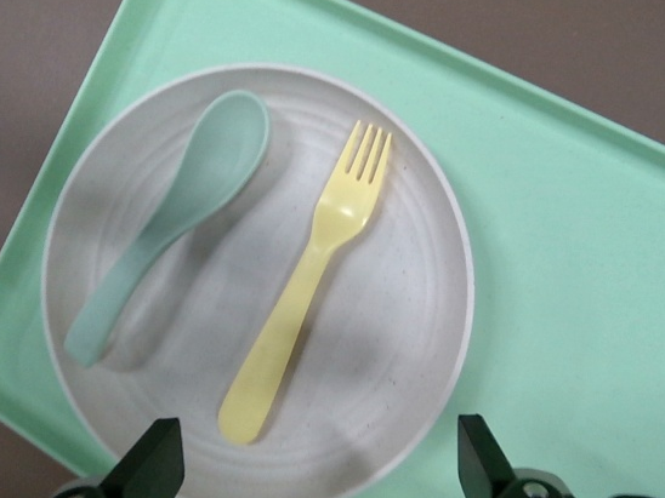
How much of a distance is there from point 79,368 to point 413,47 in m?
0.218

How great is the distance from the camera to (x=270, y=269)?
0.226 metres

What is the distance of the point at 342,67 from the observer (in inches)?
8.94

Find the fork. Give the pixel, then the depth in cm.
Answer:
[307, 281], 21.5 cm

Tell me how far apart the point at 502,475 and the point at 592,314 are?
117mm

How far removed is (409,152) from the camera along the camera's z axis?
19.8 cm

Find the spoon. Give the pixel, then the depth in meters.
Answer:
(166, 224), 0.215 meters

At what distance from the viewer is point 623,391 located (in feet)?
0.640

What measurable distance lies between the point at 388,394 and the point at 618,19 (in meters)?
0.197

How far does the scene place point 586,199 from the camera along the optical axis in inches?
7.94

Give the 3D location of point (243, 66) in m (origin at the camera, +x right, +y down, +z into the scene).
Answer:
(-0.039, -0.080, 0.207)

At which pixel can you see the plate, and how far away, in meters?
(386, 390), 0.213 meters

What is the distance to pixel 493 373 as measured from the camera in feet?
0.680

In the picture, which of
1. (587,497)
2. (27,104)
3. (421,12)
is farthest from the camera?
(27,104)

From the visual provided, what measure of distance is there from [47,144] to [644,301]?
12.05 inches

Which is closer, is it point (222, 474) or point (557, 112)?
point (557, 112)

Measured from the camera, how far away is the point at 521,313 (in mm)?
206

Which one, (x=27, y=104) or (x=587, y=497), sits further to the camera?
(x=27, y=104)

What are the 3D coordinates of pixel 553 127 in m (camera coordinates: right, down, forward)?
(0.099, -0.054, 0.205)

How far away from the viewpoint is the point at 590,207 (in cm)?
20.1
